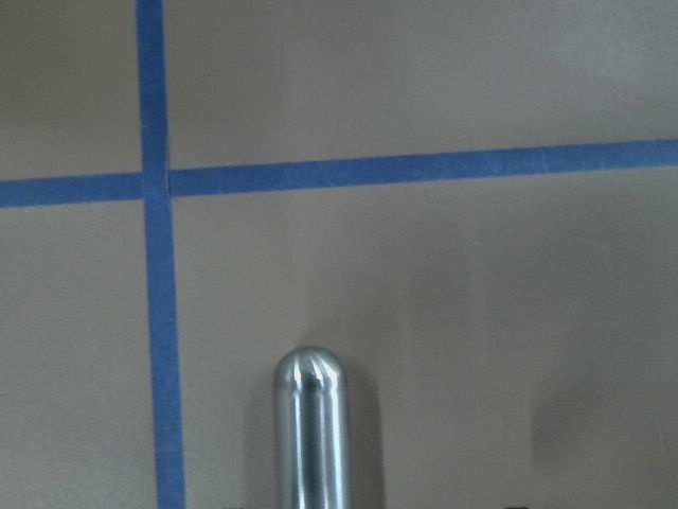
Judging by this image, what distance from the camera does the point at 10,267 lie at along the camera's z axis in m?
0.173

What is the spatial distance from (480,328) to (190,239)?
4.21 inches

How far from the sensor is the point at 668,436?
172mm

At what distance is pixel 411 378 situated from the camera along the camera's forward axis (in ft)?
0.566

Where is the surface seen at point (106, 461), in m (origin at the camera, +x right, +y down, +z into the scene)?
(-0.081, 0.071, 0.170)

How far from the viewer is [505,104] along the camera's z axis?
0.578 ft

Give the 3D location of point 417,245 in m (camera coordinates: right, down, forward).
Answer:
(0.028, -0.004, 0.174)

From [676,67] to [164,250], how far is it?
0.641 ft

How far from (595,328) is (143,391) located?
6.30 inches

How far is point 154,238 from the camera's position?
174 mm

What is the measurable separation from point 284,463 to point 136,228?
96mm

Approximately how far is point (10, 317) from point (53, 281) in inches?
0.77

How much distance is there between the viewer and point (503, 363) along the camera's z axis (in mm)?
173

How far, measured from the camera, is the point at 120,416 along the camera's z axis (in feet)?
0.561

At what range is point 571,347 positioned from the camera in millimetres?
173

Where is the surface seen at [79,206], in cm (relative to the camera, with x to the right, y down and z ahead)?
(-9.2, -1.8, 17.4)

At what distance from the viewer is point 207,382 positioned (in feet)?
0.564

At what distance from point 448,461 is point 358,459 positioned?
0.031m
